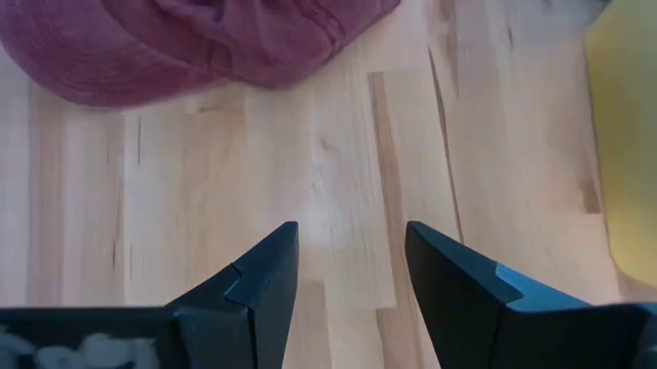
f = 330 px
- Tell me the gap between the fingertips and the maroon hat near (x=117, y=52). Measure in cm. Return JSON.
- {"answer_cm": 20.4}
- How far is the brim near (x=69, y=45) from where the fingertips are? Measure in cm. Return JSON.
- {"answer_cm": 22.7}
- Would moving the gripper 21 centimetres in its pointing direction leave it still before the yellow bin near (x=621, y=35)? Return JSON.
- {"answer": false}
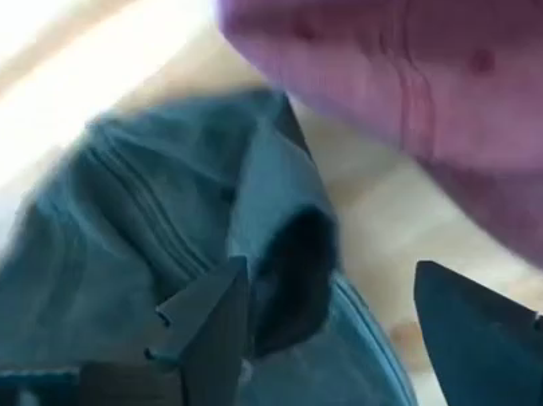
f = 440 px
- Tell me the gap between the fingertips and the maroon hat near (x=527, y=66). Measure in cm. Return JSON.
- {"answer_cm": 16.8}
